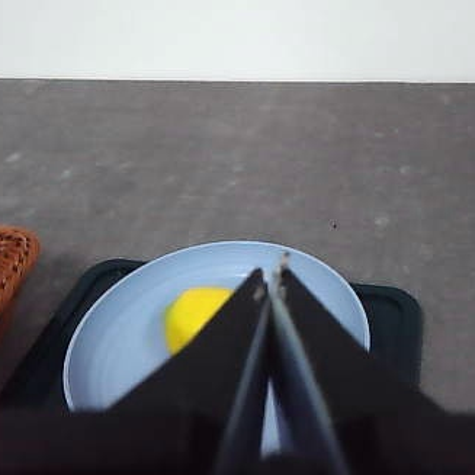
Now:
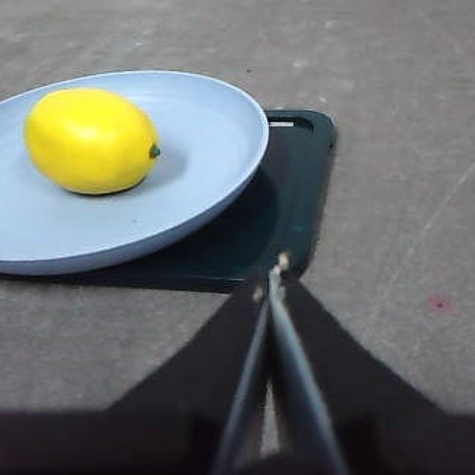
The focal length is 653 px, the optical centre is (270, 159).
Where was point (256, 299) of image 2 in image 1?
on the gripper
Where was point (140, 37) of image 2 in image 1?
[232, 174]
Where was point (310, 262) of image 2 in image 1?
hidden
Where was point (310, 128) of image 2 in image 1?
[398, 309]
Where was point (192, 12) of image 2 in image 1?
[276, 145]
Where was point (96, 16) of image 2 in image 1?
[189, 144]
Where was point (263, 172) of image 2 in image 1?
hidden
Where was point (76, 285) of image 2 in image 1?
out of view
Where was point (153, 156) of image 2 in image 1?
hidden
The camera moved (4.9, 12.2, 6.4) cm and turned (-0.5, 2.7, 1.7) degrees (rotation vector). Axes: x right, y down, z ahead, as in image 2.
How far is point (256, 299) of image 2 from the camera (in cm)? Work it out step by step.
In image 1: it moves with the camera, so can't triangulate
Depth by eye ≈ 11.2 cm
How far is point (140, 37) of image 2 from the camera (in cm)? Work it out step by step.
In image 1: (232, 174)
Lens distortion: small
With the camera's turn undone = (232, 174) rotated by (0.5, -2.7, -1.7) degrees = (201, 170)
Disparity in y = 170 − 37 = 133 px
Pixels from centre = 170 − 159 = 11 px
Depth = (focal length × move down − pixels from centre × move ahead) ÷ disparity = (653 × 12.2 − 11 × 6.4) ÷ 133 = (7966.6 − 70.4) ÷ 133 = 7896.2 ÷ 133 = 59.4 cm
